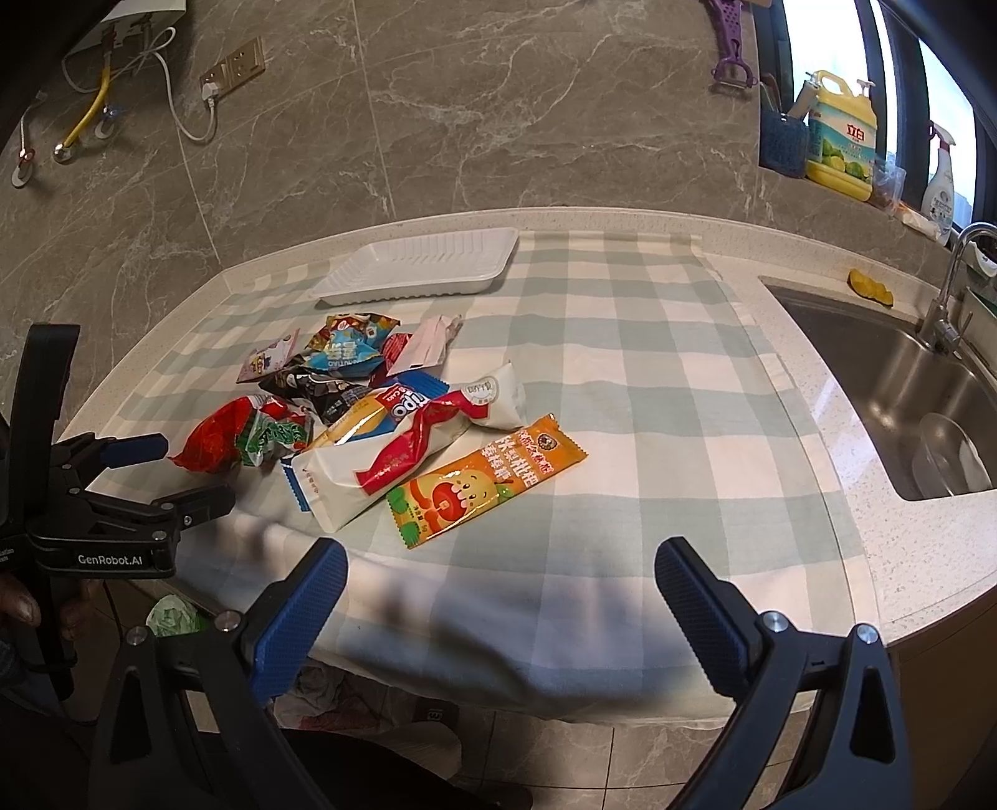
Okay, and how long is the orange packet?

128 millimetres

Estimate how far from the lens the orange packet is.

239 millimetres

